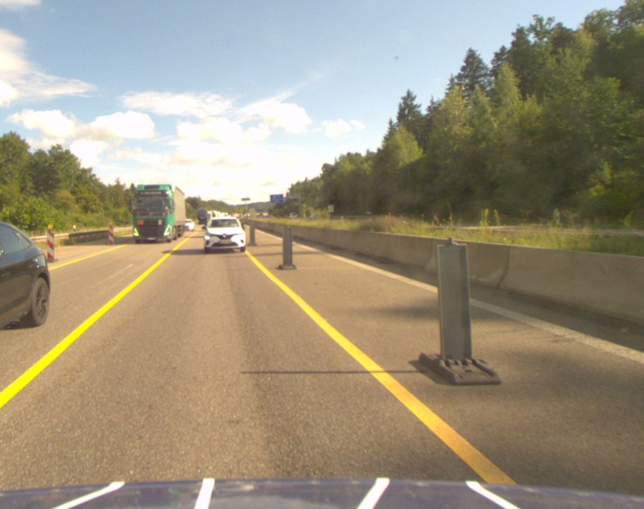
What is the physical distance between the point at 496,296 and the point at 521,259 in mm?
871

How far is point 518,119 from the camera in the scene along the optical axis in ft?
164

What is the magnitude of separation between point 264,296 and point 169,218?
2216 cm

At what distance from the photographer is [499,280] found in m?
10.9

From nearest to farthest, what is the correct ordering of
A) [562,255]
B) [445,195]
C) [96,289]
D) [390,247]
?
[562,255] → [96,289] → [390,247] → [445,195]

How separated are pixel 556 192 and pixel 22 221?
4860 centimetres

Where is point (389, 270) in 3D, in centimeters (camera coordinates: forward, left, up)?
(1493, -162, -40)

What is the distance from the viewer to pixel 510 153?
50.1 metres

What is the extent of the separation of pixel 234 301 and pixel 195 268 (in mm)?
6789

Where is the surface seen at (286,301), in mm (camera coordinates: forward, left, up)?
(10014, 788, -888)

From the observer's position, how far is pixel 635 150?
1554 inches

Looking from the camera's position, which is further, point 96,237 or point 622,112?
point 622,112

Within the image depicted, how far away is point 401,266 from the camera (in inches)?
623

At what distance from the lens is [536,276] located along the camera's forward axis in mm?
9867

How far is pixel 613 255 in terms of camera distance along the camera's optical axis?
30.2ft

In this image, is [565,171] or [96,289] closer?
[96,289]

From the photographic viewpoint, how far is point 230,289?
11692 millimetres

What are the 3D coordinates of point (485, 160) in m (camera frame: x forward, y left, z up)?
(54.17, -14.92, 9.23)

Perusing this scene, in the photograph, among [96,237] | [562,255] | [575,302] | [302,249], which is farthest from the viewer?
[96,237]

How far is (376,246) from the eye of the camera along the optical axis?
18658 millimetres

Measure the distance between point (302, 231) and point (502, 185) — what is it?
20.4 meters

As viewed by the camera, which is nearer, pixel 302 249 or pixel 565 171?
pixel 302 249

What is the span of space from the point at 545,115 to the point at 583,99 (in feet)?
9.85
